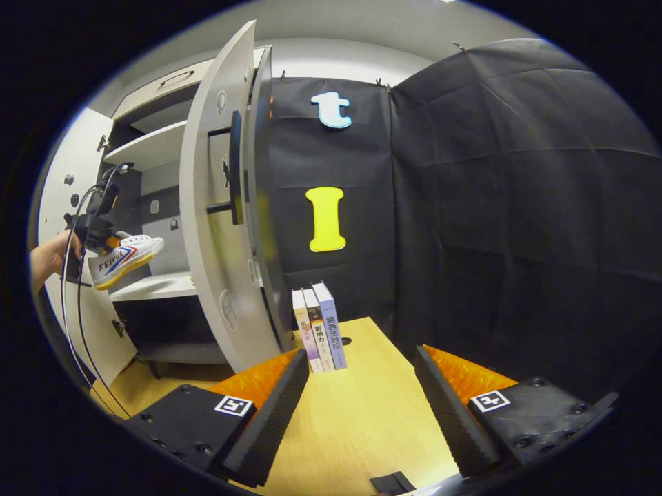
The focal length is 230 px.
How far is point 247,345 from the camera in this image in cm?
24.1

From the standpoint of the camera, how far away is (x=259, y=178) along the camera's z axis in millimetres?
462

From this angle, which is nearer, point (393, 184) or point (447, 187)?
point (447, 187)

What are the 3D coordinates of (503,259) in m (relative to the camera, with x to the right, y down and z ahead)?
(0.543, 0.038, 0.543)

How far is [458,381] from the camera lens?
7.6cm

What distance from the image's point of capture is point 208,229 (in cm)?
19.8

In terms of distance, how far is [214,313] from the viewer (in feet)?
0.594

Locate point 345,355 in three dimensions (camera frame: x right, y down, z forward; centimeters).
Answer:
(3.5, 36.7, 59.3)

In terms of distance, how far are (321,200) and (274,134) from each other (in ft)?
1.339

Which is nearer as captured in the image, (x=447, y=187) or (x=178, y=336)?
(x=178, y=336)

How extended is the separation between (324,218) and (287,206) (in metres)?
0.171

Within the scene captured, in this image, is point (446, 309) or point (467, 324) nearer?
point (467, 324)

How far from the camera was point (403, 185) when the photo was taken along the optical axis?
3.163 ft

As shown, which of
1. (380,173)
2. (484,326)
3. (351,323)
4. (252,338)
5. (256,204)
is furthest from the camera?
(380,173)

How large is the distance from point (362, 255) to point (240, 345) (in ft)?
2.797

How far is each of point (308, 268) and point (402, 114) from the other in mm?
985

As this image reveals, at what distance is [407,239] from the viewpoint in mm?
992

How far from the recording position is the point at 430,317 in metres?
0.884

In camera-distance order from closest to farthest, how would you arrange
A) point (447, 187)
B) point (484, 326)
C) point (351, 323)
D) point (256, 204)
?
point (256, 204), point (484, 326), point (447, 187), point (351, 323)

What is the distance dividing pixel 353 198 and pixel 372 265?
1.218 ft

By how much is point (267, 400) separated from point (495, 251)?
0.750m

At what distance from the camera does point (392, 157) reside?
3.314 feet

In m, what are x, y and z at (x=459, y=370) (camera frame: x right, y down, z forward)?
(0.067, 0.075, 0.086)
